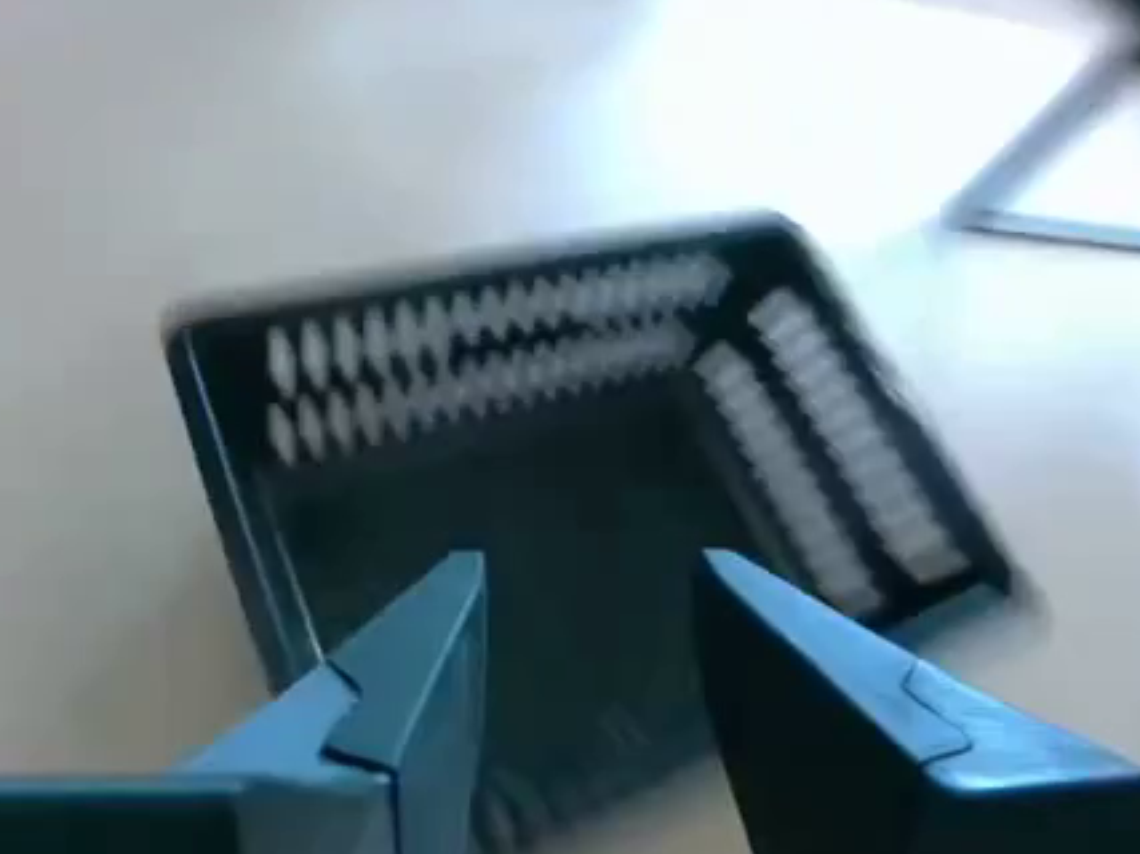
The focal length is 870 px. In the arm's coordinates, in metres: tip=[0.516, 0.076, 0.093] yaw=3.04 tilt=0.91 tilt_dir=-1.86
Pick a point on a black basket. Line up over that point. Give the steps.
Black basket: pixel (596, 406)
Spot straight below the gripper: (478, 754)
Gap right in the image ≈ 0.027 m
Gap up in the image ≈ 0.090 m
Image right, in the arm's axes = (cos(yaw), sin(yaw)) = (cos(3.04), sin(3.04)) = (-0.995, 0.101)
Image up, in the arm's axes = (-sin(yaw), cos(yaw)) = (-0.101, -0.995)
Move = gap right × image right + gap up × image up = 0.027 × (-0.995, 0.101) + 0.090 × (-0.101, -0.995) = (-0.036, -0.087) m
New position = tip + move = (0.516, 0.076) + (-0.036, -0.087) = (0.480, -0.011) m
Distance to move = √((-0.036)² + (-0.087)²) = 0.094 m
Lined up already (within 0.02 m)? 0.094 ≥ 0.02, so no
